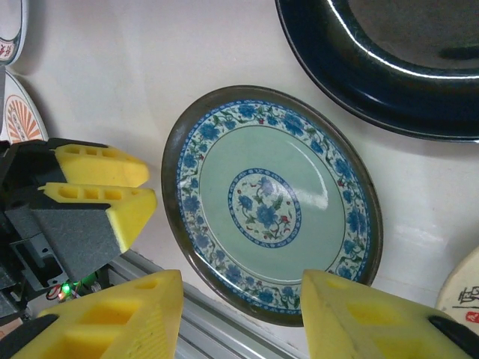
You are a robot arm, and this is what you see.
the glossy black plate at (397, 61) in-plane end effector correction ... 6.3cm to the right / 6.2cm up
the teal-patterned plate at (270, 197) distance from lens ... 18.2cm
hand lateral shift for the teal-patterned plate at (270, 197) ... 1.8cm to the right
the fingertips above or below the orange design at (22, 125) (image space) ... below
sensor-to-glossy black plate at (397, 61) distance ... 11.8cm
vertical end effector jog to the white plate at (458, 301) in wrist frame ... 3.2cm down
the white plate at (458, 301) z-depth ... 12.7cm
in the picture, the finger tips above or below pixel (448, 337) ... above
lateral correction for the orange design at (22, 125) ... left
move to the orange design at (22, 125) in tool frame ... 27.6cm to the left / 3.2cm down / 28.7cm forward
